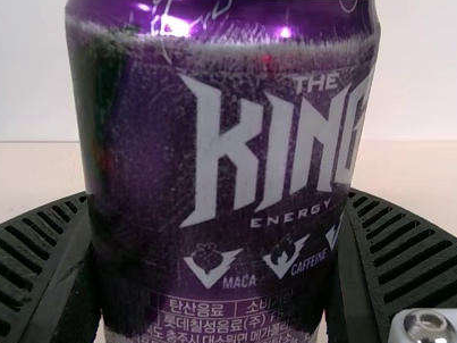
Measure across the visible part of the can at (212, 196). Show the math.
Real size ≈ 5.1 cm
Edge pixels: (88, 194), (345, 200)
Size in pixels = √((345 − 88)² + (200 − 194)²) = 257 px
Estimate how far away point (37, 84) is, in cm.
30.0
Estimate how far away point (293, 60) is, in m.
0.065
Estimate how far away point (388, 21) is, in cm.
30.4
